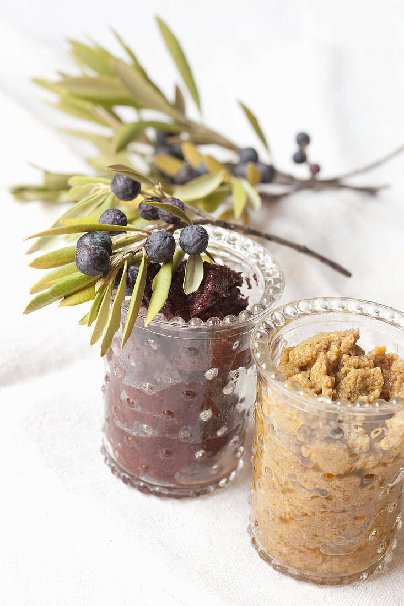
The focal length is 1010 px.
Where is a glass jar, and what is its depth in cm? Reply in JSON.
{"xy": [188, 386], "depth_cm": 37.6}
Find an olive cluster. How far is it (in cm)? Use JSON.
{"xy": [154, 243], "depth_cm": 36.5}
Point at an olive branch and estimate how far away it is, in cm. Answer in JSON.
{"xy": [166, 136], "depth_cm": 56.7}
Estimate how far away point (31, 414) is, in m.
0.437
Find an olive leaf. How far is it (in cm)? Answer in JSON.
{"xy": [83, 229], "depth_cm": 36.1}
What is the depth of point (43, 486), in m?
0.408
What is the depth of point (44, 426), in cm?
43.4
